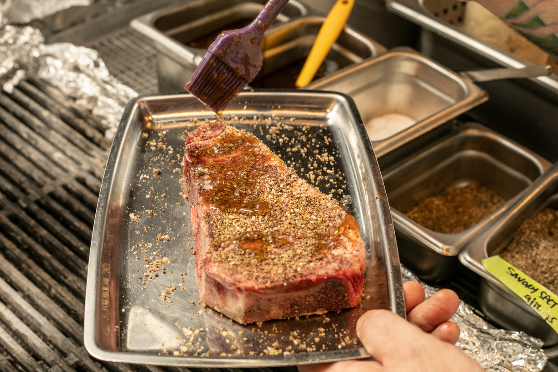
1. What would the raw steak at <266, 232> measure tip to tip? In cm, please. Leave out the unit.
18.0
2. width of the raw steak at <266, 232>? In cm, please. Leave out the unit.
12.3
